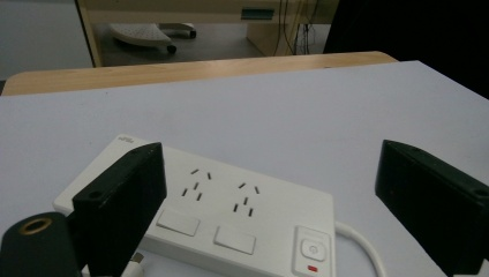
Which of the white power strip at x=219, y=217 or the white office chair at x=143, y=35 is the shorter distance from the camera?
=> Of the two, the white power strip at x=219, y=217 and the white office chair at x=143, y=35, the one nearest the camera is the white power strip.
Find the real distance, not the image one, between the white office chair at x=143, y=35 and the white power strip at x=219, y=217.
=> The white power strip at x=219, y=217 lies at a distance from the white office chair at x=143, y=35 of about 67.8 inches.
